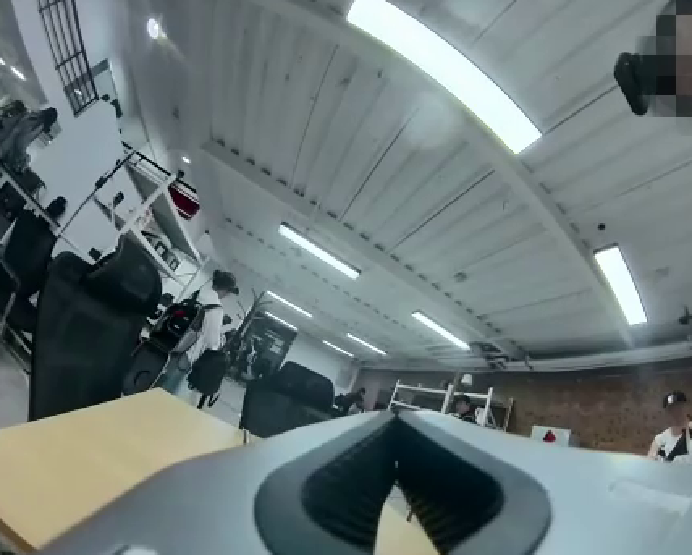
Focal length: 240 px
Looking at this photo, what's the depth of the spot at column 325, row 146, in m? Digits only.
1.60
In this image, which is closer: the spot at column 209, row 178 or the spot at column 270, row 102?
spot at column 270, row 102
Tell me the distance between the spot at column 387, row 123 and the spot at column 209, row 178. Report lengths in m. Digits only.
2.13
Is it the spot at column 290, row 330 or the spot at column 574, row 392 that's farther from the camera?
spot at column 290, row 330
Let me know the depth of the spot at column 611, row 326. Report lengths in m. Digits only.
1.42
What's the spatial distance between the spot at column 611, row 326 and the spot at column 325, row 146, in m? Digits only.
2.89
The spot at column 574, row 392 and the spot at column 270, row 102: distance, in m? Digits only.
3.74
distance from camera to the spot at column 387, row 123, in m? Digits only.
1.26
